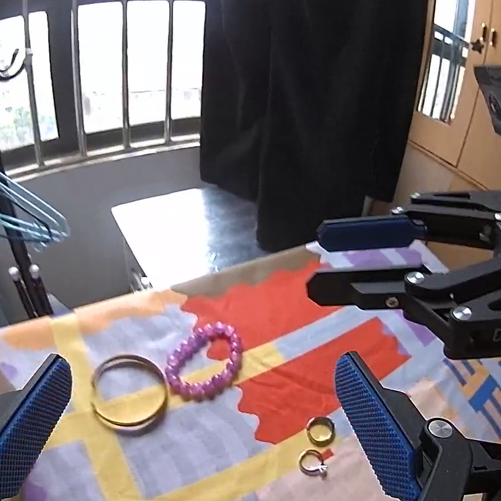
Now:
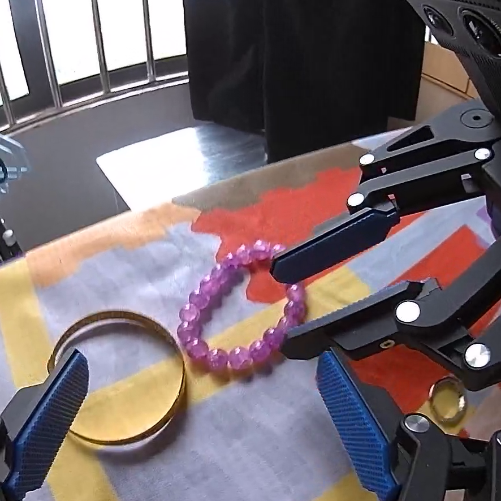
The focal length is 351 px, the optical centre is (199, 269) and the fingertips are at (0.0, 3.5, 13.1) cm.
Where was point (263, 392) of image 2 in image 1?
[207, 408]
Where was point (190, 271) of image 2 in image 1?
[176, 336]
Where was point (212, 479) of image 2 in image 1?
[174, 449]
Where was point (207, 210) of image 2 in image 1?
[192, 296]
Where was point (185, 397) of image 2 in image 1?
[165, 406]
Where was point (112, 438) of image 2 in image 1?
[123, 422]
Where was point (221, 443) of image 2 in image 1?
[181, 431]
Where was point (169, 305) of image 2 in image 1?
[162, 355]
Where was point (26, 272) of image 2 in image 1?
[75, 323]
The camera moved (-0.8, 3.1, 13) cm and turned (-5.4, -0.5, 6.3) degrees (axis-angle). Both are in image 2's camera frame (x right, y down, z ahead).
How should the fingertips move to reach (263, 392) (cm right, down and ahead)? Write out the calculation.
In image 1: (207, 408)
Lens distortion: small
With the camera's turn undone = (207, 408) rotated by (5.4, 0.5, -6.3) degrees = (223, 369)
Disparity in x = 223 − 263 = -40 px
Pixels from centre = 223 − 199 = 24 px
Depth = (focal length × move right − pixels from centre × move ahead) ÷ disparity = (351 × (-0.8) − 24 × 13) ÷ (-40) = (-280.8 − 312) ÷ (-40) = -592.8 ÷ (-40) = 14.8 cm
Right of the camera ≈ 2.9 cm
Down from the camera ≈ 5.5 cm
Offset = (right, down, depth) − fingertips = (2.9, 5.5, 14.8) − (0.0, 3.5, 13.1) = (2.9, 2.0, 1.7) cm
Is that point where the fingertips would close? no
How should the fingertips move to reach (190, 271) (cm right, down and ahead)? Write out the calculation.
In image 1: (176, 336)
Lens distortion: small
With the camera's turn undone = (176, 336) rotated by (5.4, 0.5, -6.3) degrees = (185, 304)
Disparity in y = 304 − 271 = 33 px
Pixels from centre = 304 − 269 = 35 px
Depth = (focal length × move down − pixels from centre × move ahead) ÷ disparity = (351 × 3.1 − 35 × 13) ÷ 33 = (1088.1 − 455) ÷ 33 = 633.1 ÷ 33 = 19.2 cm
Right of the camera = (x − centre x) × depth ÷ focal length = (190 − 199) × 19.2 ÷ 351 = -0.5 cm
Down from the camera = (y − centre y) × depth ÷ focal length = (271 − 269) × 19.2 ÷ 351 = 0.1 cm
Offset = (right, down, depth) − fingertips = (-0.5, 0.1, 19.2) − (0.0, 3.5, 13.1) = (-0.5, -3.4, 6.1) cm
Is that point where the fingertips would close? no
